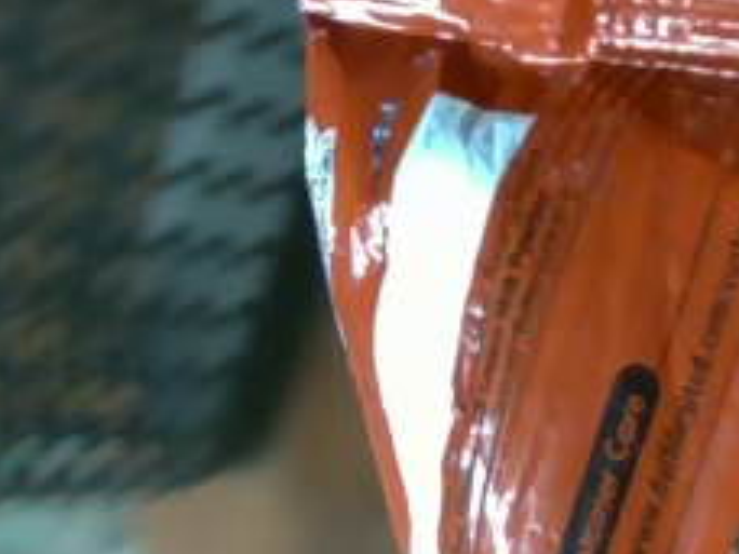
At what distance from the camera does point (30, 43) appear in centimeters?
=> The distance from the camera to point (30, 43) comes out to 46.8 centimeters.
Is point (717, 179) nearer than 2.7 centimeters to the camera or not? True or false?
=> False
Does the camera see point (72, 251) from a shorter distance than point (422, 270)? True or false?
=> False
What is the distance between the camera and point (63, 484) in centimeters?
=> By my estimate, point (63, 484) is 58.3 centimeters from the camera.
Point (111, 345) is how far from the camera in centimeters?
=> The depth of point (111, 345) is 55.5 centimeters.
